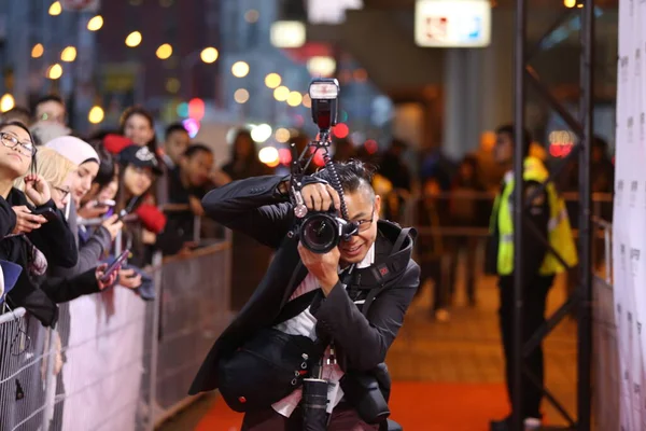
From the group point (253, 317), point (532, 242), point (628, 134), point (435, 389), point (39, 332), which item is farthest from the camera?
point (435, 389)

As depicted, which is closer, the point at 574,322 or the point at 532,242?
the point at 532,242

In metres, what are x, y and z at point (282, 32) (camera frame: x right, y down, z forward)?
(-1.14, -5.15, 32.28)

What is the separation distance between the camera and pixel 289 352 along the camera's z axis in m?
3.72

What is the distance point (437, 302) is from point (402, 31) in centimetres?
1705

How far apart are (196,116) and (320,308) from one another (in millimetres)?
23018

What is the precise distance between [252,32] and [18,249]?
146 feet

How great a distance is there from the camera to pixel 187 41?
36312 millimetres

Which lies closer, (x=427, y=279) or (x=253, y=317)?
(x=253, y=317)

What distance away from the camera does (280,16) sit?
44.9 m

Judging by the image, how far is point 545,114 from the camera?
34438 millimetres

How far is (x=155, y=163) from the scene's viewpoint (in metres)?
6.68

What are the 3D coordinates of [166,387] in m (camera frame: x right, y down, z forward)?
(-1.06, 1.16, 7.75)

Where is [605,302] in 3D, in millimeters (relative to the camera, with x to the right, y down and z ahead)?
(1673, 513, 6770)

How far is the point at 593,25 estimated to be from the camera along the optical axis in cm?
674

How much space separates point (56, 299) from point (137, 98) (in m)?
33.6

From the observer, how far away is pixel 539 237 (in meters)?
7.35

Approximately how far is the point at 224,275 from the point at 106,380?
4039 millimetres

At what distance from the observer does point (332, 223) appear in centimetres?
334

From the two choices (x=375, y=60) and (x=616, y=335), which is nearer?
(x=616, y=335)

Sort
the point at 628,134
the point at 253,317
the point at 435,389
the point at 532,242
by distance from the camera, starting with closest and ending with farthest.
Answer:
1. the point at 253,317
2. the point at 628,134
3. the point at 532,242
4. the point at 435,389

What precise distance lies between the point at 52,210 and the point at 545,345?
777 cm

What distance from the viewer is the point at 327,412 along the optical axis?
3.75m
